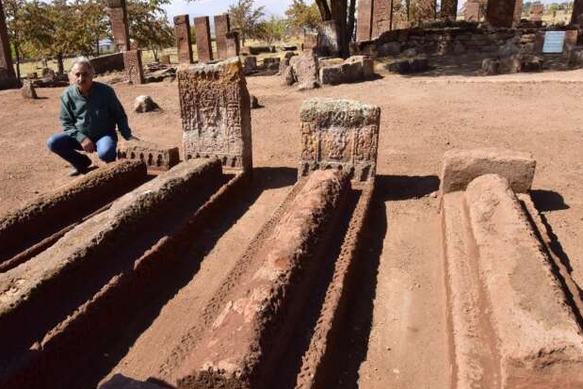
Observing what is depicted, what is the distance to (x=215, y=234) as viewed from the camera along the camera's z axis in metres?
4.31

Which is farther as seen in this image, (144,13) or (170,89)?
(144,13)

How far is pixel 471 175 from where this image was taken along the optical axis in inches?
179

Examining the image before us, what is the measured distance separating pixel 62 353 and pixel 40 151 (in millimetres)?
5697

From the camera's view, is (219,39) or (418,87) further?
(219,39)

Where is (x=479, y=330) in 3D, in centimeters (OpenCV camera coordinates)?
(99, 73, 272)

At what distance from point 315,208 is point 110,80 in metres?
14.0

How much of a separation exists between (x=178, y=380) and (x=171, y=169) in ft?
9.75

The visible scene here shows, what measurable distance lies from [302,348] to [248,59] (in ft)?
51.8

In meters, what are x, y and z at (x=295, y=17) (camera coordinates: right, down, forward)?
(0.11, -12.97, 35.73)

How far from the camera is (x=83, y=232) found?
328 cm

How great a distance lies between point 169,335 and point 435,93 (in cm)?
884

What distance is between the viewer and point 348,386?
260 centimetres

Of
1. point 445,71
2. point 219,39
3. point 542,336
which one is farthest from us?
point 219,39

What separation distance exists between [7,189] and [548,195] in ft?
19.6

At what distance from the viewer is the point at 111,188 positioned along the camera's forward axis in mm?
4613

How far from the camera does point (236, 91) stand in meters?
5.11

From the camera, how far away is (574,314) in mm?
2889

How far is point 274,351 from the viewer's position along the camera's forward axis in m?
2.39

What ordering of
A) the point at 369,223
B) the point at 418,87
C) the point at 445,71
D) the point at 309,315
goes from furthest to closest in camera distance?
the point at 445,71
the point at 418,87
the point at 369,223
the point at 309,315

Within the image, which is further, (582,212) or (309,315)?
(582,212)

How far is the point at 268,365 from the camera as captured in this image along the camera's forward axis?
2288mm

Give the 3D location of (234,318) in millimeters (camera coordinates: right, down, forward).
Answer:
(-295, 637, 2405)
